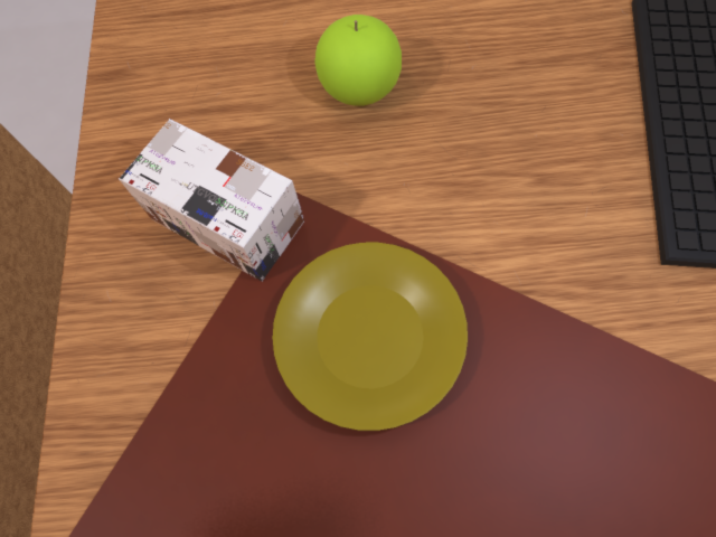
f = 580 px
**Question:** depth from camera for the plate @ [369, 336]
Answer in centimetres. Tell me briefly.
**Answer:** Estimated at 47.6 centimeters.

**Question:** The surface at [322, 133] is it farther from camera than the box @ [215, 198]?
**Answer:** yes

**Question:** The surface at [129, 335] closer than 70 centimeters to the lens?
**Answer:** yes

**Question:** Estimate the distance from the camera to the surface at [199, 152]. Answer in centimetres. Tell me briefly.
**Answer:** About 47.5 centimeters from the camera.

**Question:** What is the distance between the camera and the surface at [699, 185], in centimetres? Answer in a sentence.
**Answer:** That's 50.3 centimeters.

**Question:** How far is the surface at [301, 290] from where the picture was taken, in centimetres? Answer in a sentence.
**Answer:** The depth is 48.3 centimeters.

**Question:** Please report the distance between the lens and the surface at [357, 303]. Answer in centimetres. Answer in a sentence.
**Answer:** The camera is 48.8 centimeters from the surface at [357, 303].

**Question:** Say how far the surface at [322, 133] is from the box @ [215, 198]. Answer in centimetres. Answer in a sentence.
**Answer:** I get 15.4 centimeters.

